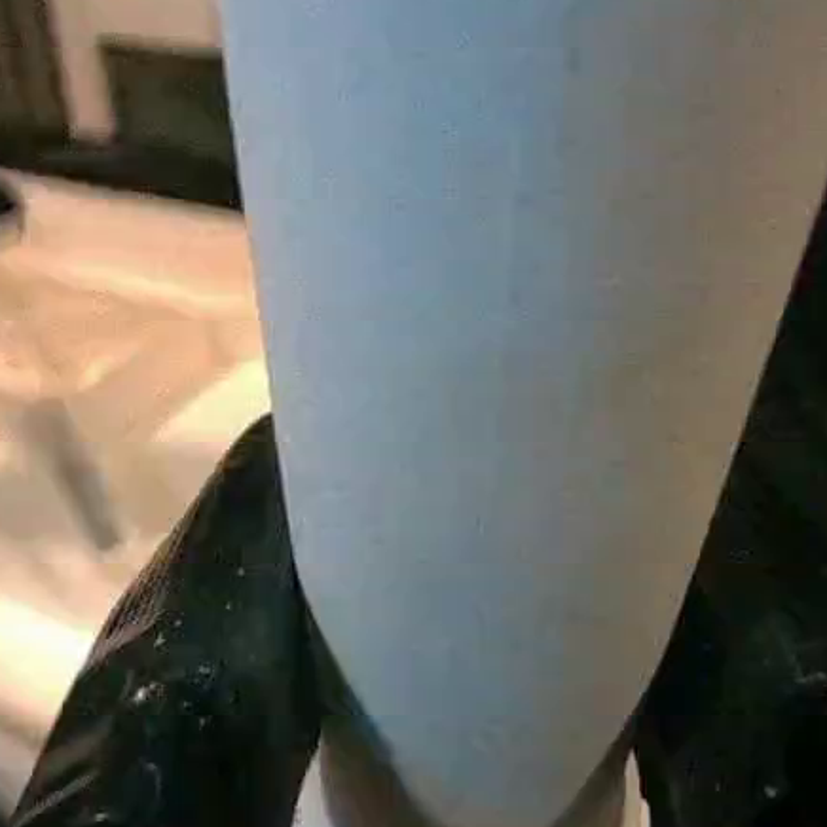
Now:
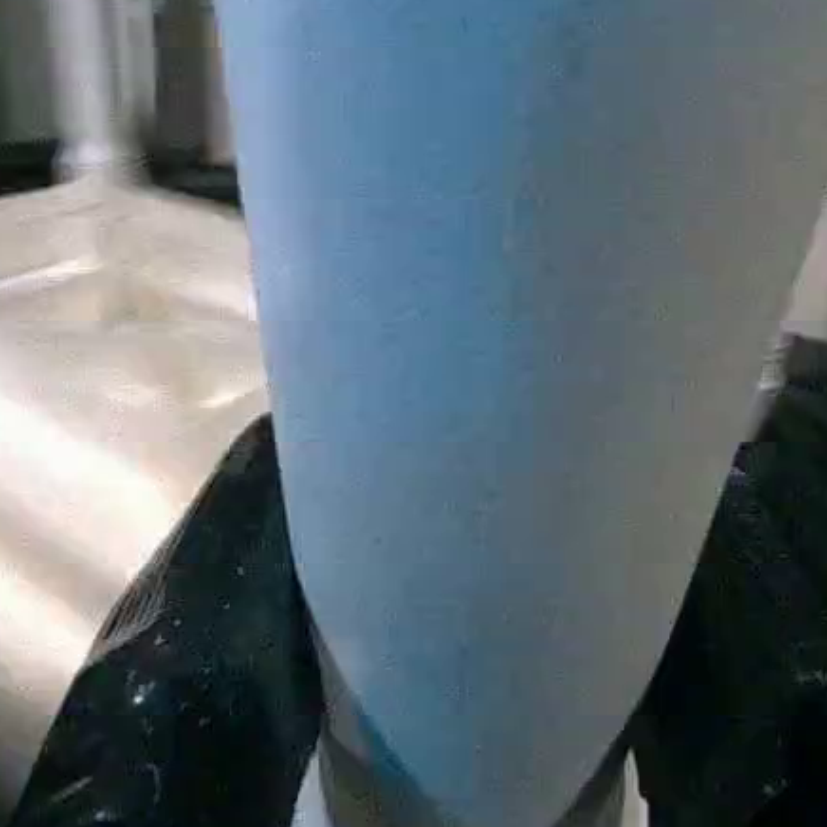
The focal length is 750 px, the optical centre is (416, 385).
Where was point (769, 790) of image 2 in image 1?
on the gripper
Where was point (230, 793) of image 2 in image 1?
on the gripper
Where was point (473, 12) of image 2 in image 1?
moved
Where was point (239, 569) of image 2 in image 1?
on the gripper
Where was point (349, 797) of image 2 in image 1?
on the gripper
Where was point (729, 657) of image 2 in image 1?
on the gripper
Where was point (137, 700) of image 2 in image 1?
on the gripper
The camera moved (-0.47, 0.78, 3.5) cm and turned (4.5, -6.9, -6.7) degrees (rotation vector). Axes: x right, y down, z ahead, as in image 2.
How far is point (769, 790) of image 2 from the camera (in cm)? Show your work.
In image 1: it moves with the camera, so can't triangulate
Depth ≈ 6.2 cm
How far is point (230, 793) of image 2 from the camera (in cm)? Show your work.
In image 1: it moves with the camera, so can't triangulate
Depth ≈ 6.2 cm
